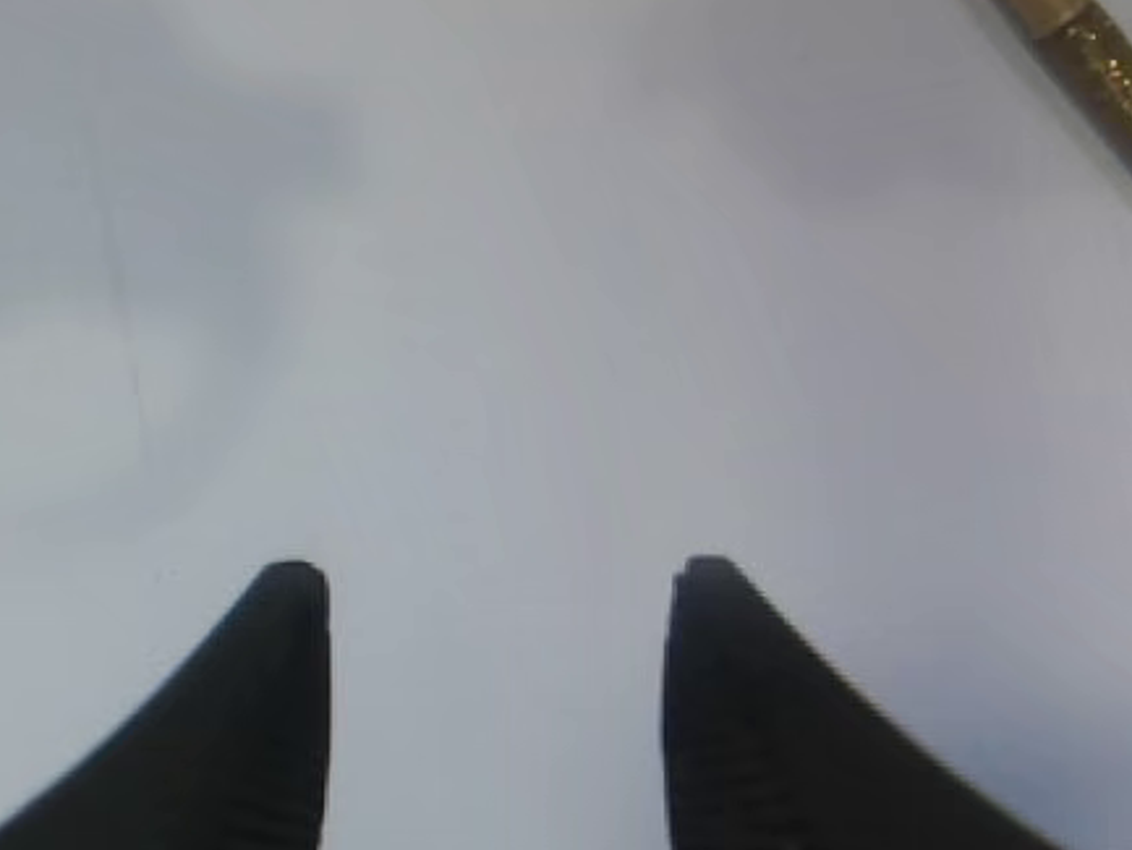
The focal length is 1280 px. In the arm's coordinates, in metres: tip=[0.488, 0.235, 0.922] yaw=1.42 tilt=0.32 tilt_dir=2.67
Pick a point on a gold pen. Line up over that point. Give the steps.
Gold pen: at (1075, 37)
Going straight down, the gripper lands at: (415, 419)
Gap right in the image ≈ 0.131 m
Gap up in the image ≈ 0.079 m
Image right, in the arm's axes = (cos(yaw), sin(yaw)) = (cos(1.42), sin(1.42)) = (0.150, 0.989)
Image up, in the arm's axes = (-sin(yaw), cos(yaw)) = (-0.989, 0.150)
Move = gap right × image right + gap up × image up = 0.131 × (0.150, 0.989) + 0.079 × (-0.989, 0.150) = (-0.058, 0.141) m
Target = tip + move = (0.488, 0.235) + (-0.058, 0.141) = (0.430, 0.376) m
Length of the move = √((-0.058)² + 0.141²) = 0.152 m
Lined up already (within 0.02 m)? 0.152 ≥ 0.02, so no
